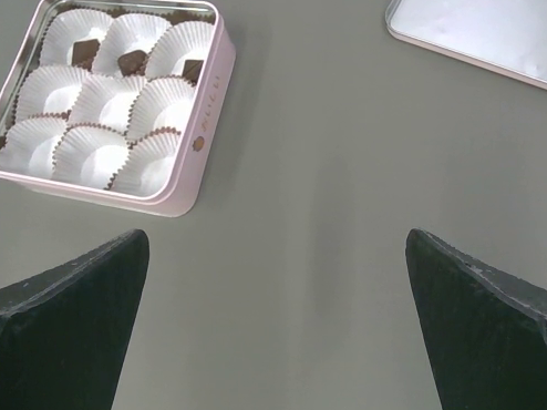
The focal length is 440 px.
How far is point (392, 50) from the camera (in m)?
0.39
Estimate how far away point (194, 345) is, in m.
0.34
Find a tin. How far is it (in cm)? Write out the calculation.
Location: (204, 121)
Edge pixels: (11, 66), (216, 123)
Span in pixels = sqrt((216 - 11)^2 + (123 - 66)^2) = 213 px
Actual span ≈ 19.1 cm
Depth = focal length * actual span / span in pixels = 440 * 19.1 / 213 = 39.5 cm
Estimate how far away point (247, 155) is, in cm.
37.9
